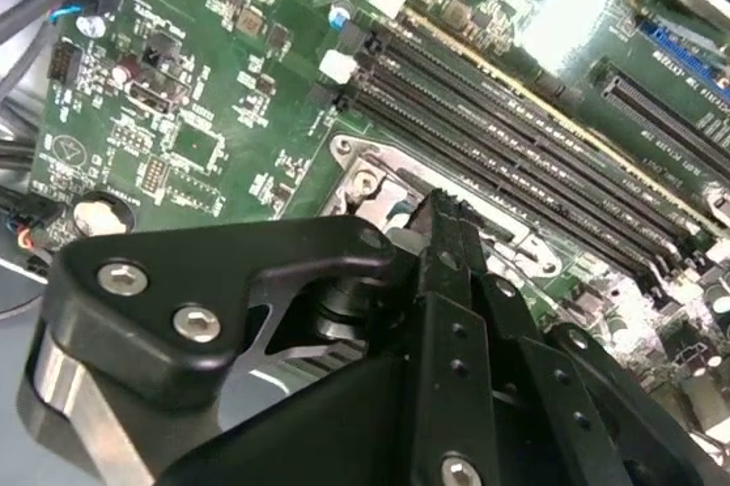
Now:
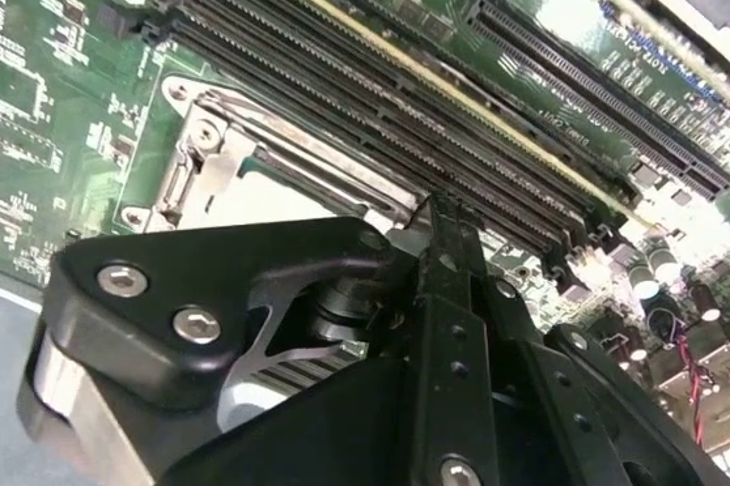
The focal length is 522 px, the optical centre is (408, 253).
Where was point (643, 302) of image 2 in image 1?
[718, 315]
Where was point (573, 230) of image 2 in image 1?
[667, 256]
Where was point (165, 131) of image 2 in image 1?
[323, 180]
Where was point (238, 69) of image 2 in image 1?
[401, 129]
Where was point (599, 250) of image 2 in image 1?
[694, 272]
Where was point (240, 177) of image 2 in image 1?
[388, 218]
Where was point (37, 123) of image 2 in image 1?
[208, 175]
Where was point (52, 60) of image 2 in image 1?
[236, 124]
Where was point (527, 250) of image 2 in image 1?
[624, 273]
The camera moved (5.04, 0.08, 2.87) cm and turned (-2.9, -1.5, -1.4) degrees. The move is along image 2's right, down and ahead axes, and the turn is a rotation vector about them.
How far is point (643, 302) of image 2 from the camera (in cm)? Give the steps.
In image 1: (718, 315)
Lens distortion: small
Corrected for the turn = (718, 315) rotated by (2.9, 1.5, 1.4) degrees = (734, 297)
Parallax in x = 734 - 643 = 91 px
Pixels from centre = 734 - 408 = 326 px
Depth = (focal length * move right - pixels from centre * move ahead) / parallax = (522 * 5.04 - 326 * 2.87) / 91 = (2630.88 - 935.62) / 91 = 1695.26 / 91 = 18.6 cm
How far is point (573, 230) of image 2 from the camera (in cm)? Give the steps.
In image 1: (667, 256)
Lens distortion: small
Corrected for the turn = (667, 256) rotated by (2.9, 1.5, 1.4) degrees = (685, 236)
Parallax in x = 685 - 573 = 112 px
Pixels from centre = 685 - 408 = 277 px
Depth = (focal length * move right - pixels from centre * move ahead) / parallax = (522 * 5.04 - 277 * 2.87) / 112 = (2630.88 - 794.99) / 112 = 1835.89 / 112 = 16.4 cm
